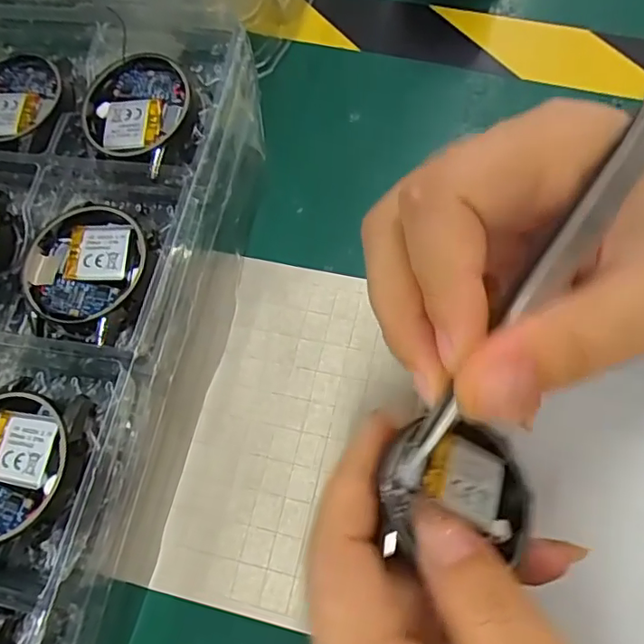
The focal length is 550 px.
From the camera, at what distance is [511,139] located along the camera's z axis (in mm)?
126

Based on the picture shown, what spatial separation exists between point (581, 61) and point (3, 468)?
29.7cm

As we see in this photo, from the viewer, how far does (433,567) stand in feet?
0.42

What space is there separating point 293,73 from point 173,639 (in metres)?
0.25

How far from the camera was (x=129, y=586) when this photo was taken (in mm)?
190

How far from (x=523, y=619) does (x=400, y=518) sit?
36 millimetres

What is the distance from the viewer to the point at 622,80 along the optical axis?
259 mm

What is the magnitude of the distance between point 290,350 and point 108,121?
115 mm

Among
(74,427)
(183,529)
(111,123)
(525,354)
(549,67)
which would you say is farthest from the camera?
(549,67)

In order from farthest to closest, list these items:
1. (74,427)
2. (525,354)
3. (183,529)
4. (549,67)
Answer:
1. (549,67)
2. (183,529)
3. (74,427)
4. (525,354)

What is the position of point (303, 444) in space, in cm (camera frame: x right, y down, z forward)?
(-0.7, 4.6, 20.5)

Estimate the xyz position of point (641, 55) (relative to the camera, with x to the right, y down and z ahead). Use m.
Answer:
(0.153, -0.128, 0.264)

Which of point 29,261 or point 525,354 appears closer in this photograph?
point 525,354

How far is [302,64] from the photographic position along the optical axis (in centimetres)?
27.8

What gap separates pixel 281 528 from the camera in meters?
0.20

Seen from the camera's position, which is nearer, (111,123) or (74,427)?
(74,427)

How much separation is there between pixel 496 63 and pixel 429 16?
0.05 m

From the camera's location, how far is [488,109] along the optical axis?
0.26 metres

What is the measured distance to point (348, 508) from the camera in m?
0.14

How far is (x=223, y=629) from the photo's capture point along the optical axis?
0.18 m

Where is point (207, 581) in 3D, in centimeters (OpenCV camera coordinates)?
(-3.9, 8.8, 18.8)

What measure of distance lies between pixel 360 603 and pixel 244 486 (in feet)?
0.28

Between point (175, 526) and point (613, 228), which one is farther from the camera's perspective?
point (175, 526)
